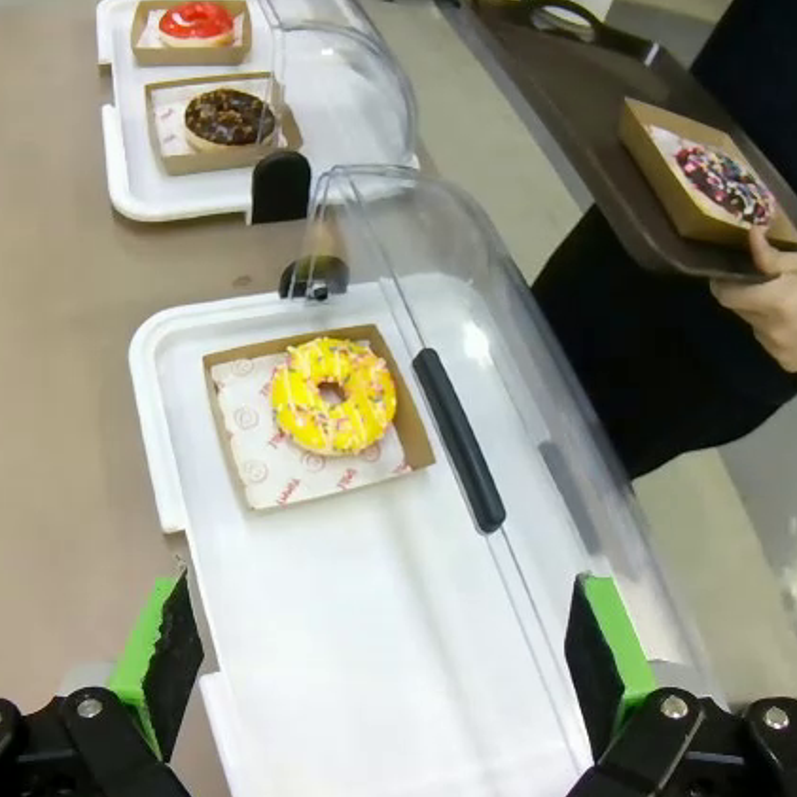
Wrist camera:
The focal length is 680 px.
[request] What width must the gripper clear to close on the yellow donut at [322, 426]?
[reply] About 9.1 centimeters across.
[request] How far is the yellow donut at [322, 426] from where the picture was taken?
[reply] The yellow donut at [322, 426] sits about 49.1 centimeters away.
